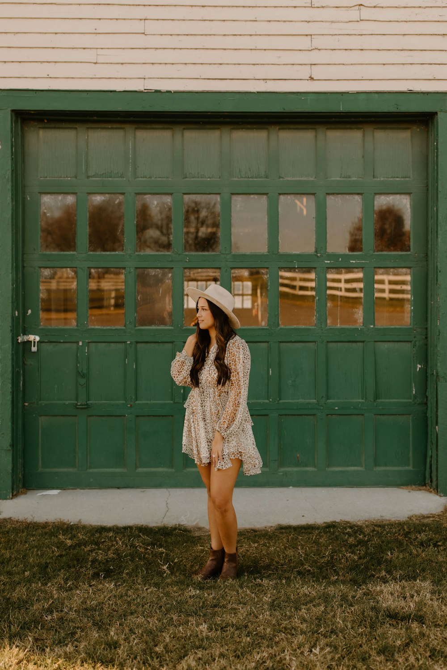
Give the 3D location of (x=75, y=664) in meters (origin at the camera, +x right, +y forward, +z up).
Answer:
(-0.67, 2.65, -1.50)

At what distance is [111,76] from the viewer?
5.42m

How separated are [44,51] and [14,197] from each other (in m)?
1.37

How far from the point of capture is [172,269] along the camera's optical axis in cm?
568

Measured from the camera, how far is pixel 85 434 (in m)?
5.65

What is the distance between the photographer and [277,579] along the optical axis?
3627 millimetres

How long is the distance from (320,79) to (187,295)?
93.9 inches

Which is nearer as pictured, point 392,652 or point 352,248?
point 392,652

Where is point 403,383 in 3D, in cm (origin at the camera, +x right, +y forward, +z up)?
(176, 570, -48)

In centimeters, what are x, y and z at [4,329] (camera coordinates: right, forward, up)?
(-201, 535, 5)

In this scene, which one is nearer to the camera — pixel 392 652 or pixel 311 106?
pixel 392 652

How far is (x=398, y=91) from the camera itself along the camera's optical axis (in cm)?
548

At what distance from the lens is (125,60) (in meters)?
5.41

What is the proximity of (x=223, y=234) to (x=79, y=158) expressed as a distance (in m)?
1.58

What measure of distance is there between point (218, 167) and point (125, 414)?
8.46ft

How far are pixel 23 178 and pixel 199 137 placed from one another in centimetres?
174

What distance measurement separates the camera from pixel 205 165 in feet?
18.7

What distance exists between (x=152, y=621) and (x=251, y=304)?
328 centimetres

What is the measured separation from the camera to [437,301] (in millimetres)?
5465

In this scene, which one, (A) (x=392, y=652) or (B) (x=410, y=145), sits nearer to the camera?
(A) (x=392, y=652)

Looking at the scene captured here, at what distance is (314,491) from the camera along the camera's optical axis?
553 centimetres
